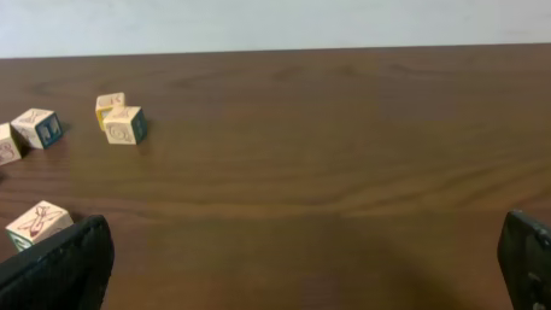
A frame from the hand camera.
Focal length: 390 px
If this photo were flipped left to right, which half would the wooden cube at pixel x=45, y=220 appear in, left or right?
right

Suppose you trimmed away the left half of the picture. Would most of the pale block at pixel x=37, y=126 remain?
no

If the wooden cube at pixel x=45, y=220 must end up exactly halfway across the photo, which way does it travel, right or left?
right

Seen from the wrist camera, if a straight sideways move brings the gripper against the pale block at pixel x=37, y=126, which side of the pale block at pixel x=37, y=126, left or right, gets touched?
right

